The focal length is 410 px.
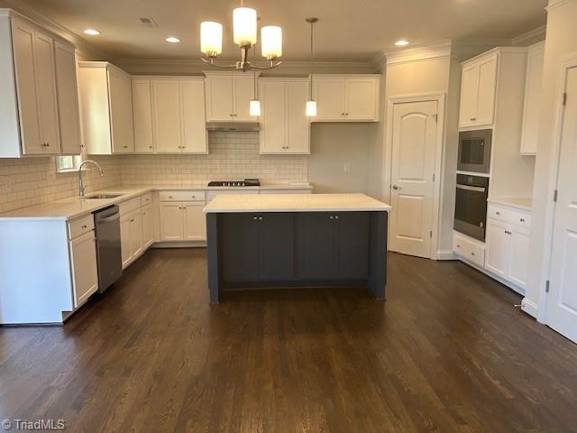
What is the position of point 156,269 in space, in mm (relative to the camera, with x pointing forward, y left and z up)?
(5016, 1625, -649)

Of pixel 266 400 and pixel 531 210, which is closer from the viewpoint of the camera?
pixel 266 400

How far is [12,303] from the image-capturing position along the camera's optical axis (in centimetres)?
330

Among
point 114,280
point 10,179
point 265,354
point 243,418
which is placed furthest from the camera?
point 114,280

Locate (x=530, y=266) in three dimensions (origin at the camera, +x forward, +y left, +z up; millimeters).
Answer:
(3527, -2094, -433)

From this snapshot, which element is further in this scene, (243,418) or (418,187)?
(418,187)

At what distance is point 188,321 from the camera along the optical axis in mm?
3439

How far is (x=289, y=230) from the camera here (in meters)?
4.04

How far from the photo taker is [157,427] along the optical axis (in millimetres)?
2113

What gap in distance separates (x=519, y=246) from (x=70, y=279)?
4.06m

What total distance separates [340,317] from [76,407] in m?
2.05

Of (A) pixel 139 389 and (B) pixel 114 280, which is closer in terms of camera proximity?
(A) pixel 139 389

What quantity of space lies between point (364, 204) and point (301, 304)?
1.12 m

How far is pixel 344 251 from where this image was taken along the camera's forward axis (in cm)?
412

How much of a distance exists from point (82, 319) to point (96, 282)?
0.45m

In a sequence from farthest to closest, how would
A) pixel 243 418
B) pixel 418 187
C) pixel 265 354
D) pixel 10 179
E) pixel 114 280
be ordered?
pixel 418 187
pixel 114 280
pixel 10 179
pixel 265 354
pixel 243 418

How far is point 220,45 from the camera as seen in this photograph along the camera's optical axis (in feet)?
8.55

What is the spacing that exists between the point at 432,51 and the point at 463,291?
2.98 meters

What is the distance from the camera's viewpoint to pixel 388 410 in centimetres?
224

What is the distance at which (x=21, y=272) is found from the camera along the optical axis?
3.28m

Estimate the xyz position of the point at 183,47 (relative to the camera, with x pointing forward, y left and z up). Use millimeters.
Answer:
(5320, 1371, 2206)

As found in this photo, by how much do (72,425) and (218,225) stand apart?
6.91 ft

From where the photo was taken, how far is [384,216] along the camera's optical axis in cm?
383
